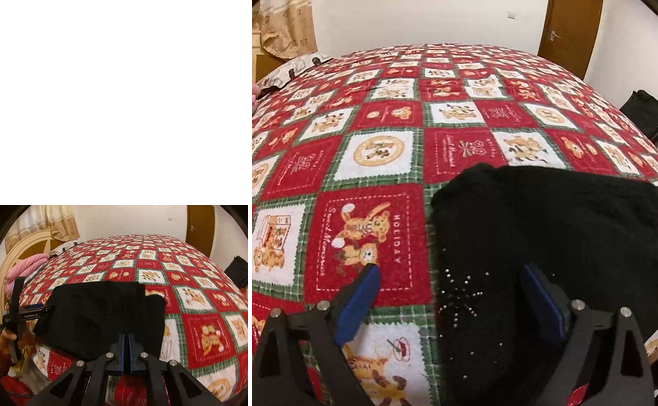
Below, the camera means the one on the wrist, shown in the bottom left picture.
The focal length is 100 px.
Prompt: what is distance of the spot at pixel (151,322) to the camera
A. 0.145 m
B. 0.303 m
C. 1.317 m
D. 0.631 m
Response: A.

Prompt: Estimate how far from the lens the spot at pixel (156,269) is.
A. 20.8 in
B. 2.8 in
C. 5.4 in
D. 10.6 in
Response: D.

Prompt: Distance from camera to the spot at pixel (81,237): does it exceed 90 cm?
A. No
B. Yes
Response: B.

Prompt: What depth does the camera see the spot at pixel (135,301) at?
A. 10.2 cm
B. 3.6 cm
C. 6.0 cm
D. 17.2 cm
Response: D.

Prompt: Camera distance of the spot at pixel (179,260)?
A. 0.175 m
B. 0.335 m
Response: B.

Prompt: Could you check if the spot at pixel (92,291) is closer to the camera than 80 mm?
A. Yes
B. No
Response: B.

